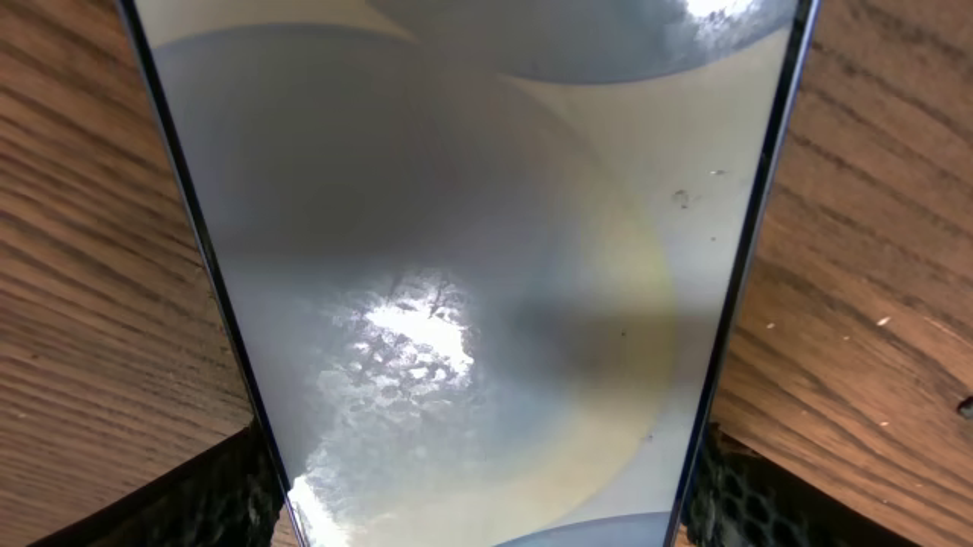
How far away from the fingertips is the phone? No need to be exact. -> roughly 5 cm
